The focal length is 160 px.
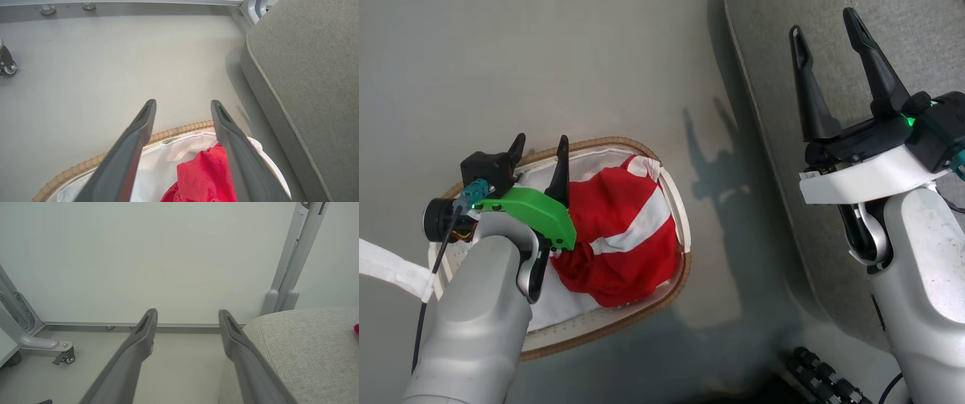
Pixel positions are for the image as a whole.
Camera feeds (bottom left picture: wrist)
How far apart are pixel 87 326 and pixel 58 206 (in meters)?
0.522

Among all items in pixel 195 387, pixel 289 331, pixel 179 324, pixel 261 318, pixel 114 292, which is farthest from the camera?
pixel 179 324

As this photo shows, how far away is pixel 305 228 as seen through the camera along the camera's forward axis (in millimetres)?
386

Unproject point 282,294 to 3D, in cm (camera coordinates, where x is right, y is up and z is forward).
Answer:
(34.5, 2.8, 49.9)

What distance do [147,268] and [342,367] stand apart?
1.542 feet

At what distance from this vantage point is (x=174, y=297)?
0.544m

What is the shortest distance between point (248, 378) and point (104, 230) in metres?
0.498

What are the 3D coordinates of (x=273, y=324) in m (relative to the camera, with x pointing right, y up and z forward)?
(0.153, -0.035, 0.243)

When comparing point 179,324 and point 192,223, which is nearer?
point 192,223

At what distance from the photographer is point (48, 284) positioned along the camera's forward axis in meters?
0.550

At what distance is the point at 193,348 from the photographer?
0.606 metres

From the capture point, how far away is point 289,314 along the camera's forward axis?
0.256 metres

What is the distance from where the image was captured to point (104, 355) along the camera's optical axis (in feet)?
1.979

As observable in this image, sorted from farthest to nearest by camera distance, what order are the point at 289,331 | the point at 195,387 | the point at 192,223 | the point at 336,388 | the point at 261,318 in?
the point at 195,387 > the point at 192,223 > the point at 261,318 > the point at 289,331 > the point at 336,388

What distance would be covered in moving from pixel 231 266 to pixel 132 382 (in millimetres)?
456

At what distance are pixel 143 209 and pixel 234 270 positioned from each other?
0.311 meters

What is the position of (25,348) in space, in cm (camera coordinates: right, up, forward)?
(-57.2, -16.9, 55.7)

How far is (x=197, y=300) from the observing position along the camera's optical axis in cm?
54.3

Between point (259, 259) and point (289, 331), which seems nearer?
point (289, 331)

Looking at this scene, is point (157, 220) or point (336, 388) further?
point (157, 220)

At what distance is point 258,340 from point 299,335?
54mm

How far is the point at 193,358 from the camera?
566 millimetres

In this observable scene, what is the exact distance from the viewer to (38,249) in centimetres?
47.5
